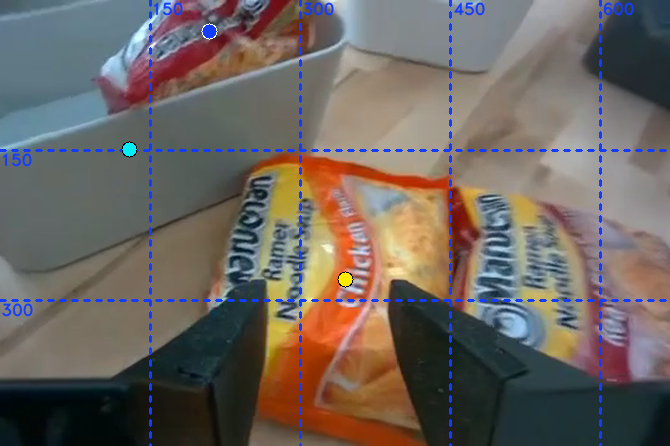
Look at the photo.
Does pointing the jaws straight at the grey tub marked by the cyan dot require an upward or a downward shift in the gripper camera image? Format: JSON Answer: {"estimate": "up"}
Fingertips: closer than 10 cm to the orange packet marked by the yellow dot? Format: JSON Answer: {"estimate": true}
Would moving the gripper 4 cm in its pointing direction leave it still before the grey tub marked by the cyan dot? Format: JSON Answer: {"estimate": true}
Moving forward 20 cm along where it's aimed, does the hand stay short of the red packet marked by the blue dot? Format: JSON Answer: {"estimate": false}
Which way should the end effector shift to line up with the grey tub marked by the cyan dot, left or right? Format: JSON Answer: {"estimate": "left"}
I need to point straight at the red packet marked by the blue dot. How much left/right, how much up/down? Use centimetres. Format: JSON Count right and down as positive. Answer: {"right_cm": -4.6, "down_cm": -7.5}
